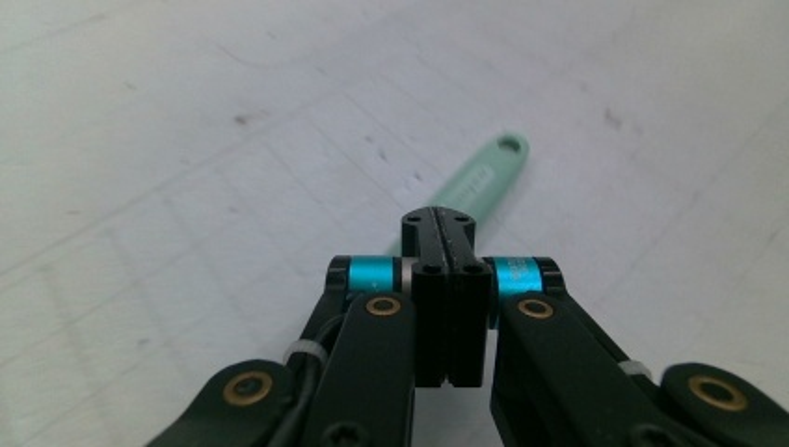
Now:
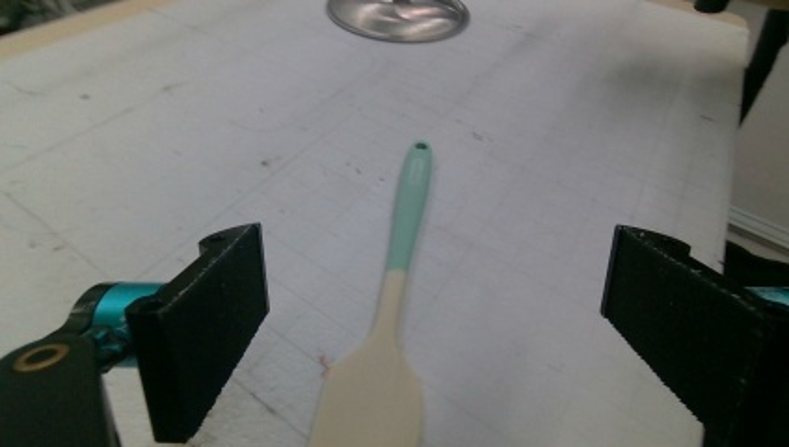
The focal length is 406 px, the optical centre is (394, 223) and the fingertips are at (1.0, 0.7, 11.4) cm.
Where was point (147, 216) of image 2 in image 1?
[43, 183]
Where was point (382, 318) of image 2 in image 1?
out of view
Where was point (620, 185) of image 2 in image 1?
out of view
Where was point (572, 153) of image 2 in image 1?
out of view
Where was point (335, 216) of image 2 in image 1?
[315, 235]
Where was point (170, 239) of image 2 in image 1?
[56, 226]
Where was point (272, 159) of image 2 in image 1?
[255, 114]
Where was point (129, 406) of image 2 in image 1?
out of view
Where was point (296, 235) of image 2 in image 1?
[238, 260]
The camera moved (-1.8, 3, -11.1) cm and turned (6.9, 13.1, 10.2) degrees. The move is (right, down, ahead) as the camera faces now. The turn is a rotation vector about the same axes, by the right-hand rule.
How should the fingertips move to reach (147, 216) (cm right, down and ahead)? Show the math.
Match in image 1: (43, 183)
Lens distortion: small
Without the rotation = (43, 183) rotated by (-6.9, -13.1, -10.2) degrees = (-164, 319)
Shift in x = -164 − 147 = -311 px
Pixels from centre = -164 − 394 = -558 px
Depth = (focal length × move right − pixels from centre × move ahead) / shift = (406 × (-1.8) − (-558) × (-11.1)) / (-311) = (-730.8 − 6193.8) / (-311) = -6924.6 / (-311) = 22.3 cm
Right of the camera = (x − centre x) × depth / focal length = (147 − 394) × 22.3 / 406 = -13.6 cm
Down from the camera = (y − centre y) × depth / focal length = (216 − 223) × 22.3 / 406 = -0.4 cm
From the fingertips = (right, down, depth) − fingertips = (-13.6, -0.4, 22.3) − (1.0, 0.7, 11.4) = (-14.6, -1.1, 10.9) cm
Between the fingers? no
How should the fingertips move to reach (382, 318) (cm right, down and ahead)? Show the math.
Match in image 1: out of view, so can't triangulate
Estimated depth ≈ 19.0 cm
Right of the camera = (x − centre x) × depth / focal length = (382 − 394) × 19.0 / 406 = -0.6 cm
Down from the camera = (y − centre y) × depth / focal length = (318 − 223) × 19.0 / 406 = 4.4 cm
From the fingertips = (right, down, depth) − fingertips = (-0.6, 4.4, 19.0) − (1.0, 0.7, 11.4) = (-1.6, 3.7, 7.6) cm
Between the fingers? no
